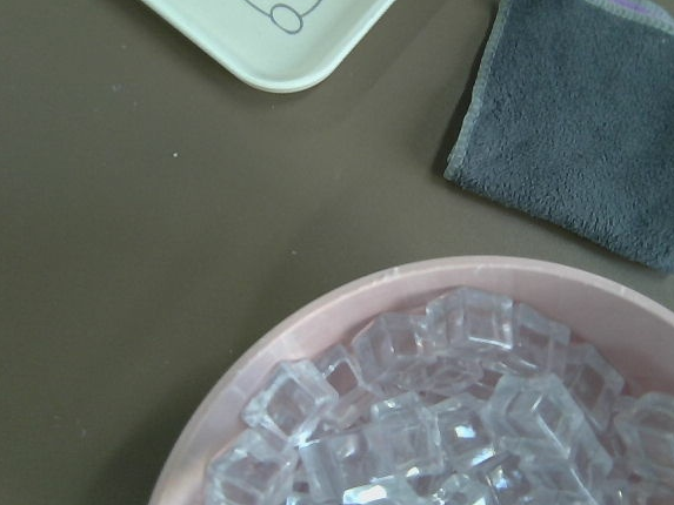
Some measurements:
Measured from the camera, the point at <471, 442> is 19.3cm away.
The distance between the lens and the point at <406, 408> is 19.7cm.
The camera sees the point at <246, 19> at a depth of 27.5cm.
The distance from the camera to the point at <280, 490> is 18.6cm.
From the viewpoint of this photo, the point at <234, 183> is 26.5cm away.
